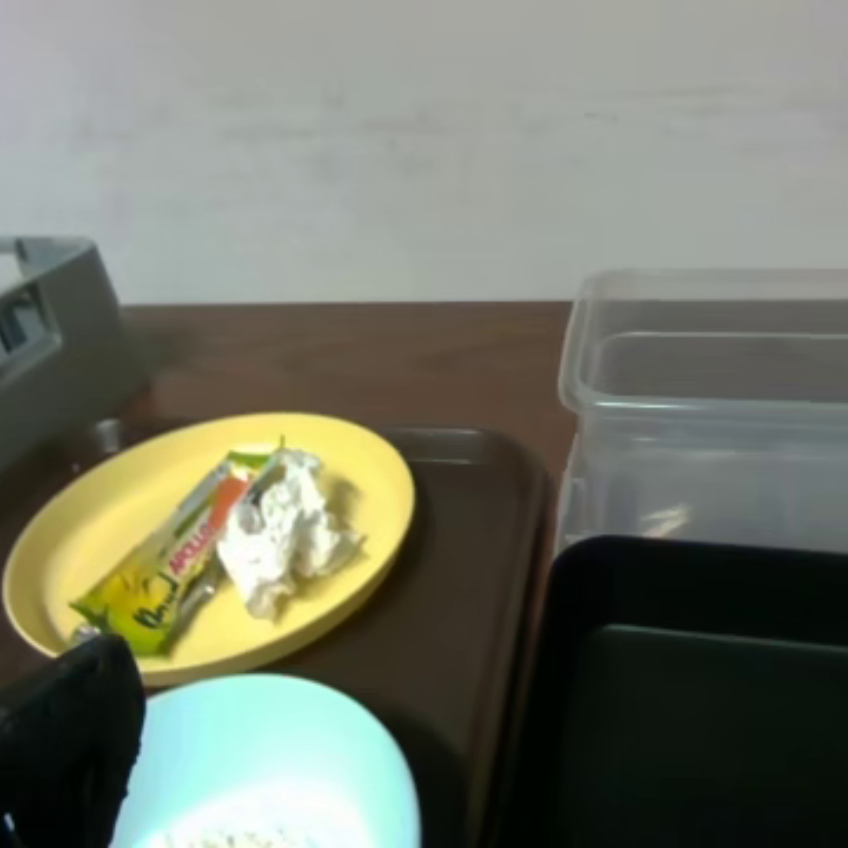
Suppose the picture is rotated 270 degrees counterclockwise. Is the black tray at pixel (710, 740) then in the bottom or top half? Bottom.
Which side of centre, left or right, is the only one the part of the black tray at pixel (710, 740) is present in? Right.
